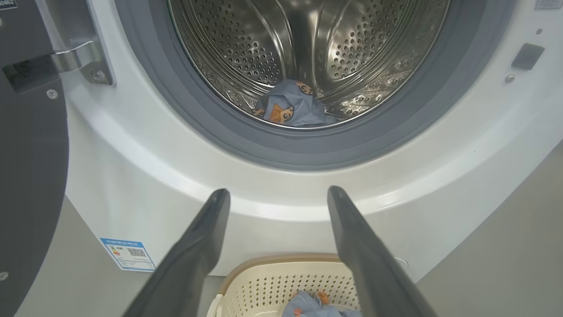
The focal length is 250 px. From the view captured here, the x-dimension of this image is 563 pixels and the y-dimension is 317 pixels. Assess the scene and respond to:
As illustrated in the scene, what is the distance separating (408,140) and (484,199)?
0.146m

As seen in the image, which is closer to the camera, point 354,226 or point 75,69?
point 354,226

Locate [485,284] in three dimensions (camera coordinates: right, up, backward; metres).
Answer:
(0.430, -0.266, -0.511)

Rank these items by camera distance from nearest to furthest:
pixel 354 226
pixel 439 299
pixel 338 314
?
pixel 354 226
pixel 338 314
pixel 439 299

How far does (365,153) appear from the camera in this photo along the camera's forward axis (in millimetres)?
281

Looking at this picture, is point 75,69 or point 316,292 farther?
point 316,292

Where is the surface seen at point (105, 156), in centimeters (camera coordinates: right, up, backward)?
(-18.6, 0.2, -26.3)

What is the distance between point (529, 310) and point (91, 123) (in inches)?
31.41

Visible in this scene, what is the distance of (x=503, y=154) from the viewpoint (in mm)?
260

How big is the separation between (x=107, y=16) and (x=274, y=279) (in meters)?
0.401

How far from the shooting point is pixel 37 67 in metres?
0.176

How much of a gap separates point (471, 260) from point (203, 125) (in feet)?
2.109

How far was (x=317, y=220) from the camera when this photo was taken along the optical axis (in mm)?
345

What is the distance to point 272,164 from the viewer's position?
29.3 centimetres

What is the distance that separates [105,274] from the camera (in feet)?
1.537

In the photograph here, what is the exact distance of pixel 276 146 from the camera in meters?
0.287

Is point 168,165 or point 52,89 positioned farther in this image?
point 168,165

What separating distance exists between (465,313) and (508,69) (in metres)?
0.477

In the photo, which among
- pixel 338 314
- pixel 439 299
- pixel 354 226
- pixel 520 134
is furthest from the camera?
pixel 439 299

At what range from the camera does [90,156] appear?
266 mm

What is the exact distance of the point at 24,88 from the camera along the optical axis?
0.165 metres

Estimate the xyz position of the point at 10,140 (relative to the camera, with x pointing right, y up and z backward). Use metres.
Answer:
(-0.185, 0.012, -0.164)

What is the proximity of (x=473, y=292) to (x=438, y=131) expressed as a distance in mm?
443
